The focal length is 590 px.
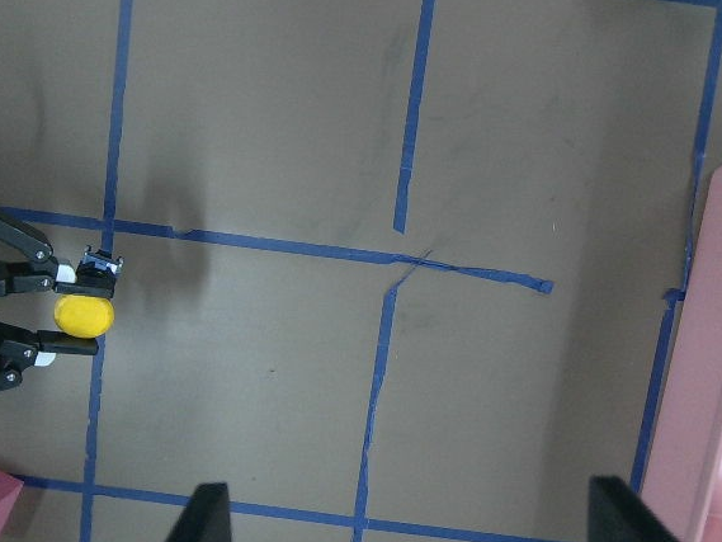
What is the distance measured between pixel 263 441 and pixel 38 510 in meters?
0.21

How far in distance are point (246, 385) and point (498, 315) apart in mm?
224

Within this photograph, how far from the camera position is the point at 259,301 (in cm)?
50.1

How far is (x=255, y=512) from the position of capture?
51.9 centimetres

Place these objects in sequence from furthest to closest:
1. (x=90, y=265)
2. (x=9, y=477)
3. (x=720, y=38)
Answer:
(x=9, y=477) → (x=720, y=38) → (x=90, y=265)

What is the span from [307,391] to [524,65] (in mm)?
325

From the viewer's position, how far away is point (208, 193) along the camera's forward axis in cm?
49.3

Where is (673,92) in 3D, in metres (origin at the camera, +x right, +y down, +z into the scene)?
(0.253, -0.145, 0.479)

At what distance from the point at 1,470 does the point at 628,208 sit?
1.935 ft

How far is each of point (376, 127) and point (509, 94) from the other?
0.365 feet

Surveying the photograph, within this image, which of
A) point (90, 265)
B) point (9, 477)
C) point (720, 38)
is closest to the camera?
point (90, 265)

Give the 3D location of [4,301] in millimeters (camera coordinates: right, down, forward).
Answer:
(-306, 26, 504)

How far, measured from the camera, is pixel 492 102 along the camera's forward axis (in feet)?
1.58

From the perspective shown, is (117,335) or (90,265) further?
(117,335)

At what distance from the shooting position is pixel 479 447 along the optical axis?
0.51 metres

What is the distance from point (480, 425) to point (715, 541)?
23.5 centimetres

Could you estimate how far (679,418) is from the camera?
46.7 cm

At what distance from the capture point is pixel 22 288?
36.8 cm

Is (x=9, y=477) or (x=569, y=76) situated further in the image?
(x=9, y=477)

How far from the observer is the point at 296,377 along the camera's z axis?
1.664 feet

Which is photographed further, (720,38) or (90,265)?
(720,38)

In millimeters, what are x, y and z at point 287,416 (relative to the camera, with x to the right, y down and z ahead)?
(-64, 127, 511)

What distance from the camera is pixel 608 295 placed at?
0.50 metres
